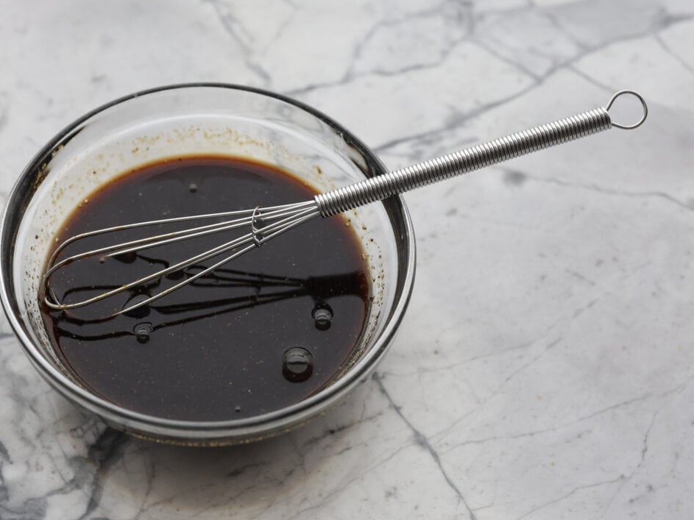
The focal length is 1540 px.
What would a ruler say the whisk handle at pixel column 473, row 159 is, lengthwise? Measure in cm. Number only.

10.4

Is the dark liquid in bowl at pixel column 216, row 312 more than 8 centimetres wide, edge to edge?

Yes

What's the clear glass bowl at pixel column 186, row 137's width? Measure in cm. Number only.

13.7

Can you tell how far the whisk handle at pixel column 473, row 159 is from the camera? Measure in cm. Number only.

46.6

